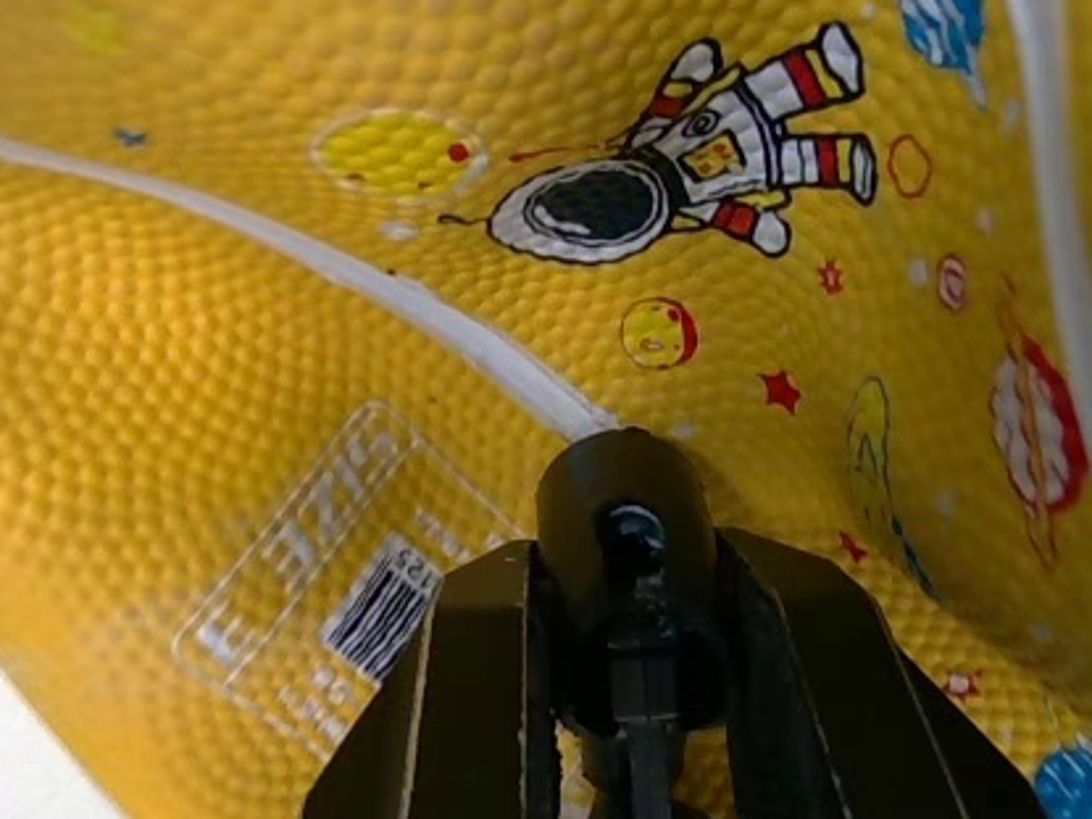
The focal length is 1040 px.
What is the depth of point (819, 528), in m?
0.108
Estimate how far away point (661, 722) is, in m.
0.089
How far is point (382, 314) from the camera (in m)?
0.101
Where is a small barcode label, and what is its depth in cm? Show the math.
Location: (380, 612)
Opposite edges: (350, 659), (420, 553)
Apparent size = sqrt((420 - 350)^2 + (659 - 553)^2) = 127 px
True size: about 1.3 cm
Distance from the camera = focal length * true size / apparent size = 1040 * 1.3 / 127 = 10.6 cm
